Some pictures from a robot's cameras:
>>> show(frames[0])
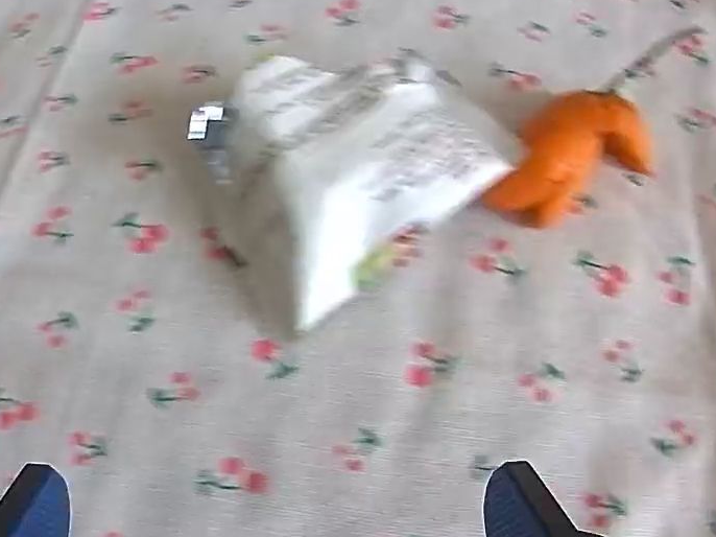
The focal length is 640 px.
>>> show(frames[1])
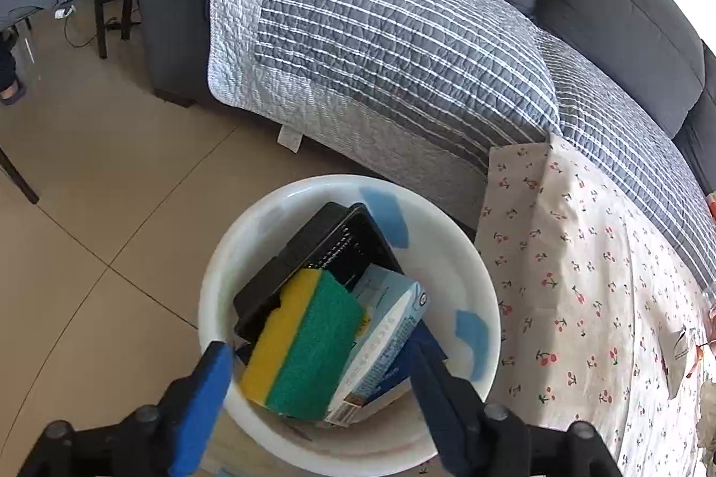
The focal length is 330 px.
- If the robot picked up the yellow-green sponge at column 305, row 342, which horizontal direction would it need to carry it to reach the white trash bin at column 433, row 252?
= right
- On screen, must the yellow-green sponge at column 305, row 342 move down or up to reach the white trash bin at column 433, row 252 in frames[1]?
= up
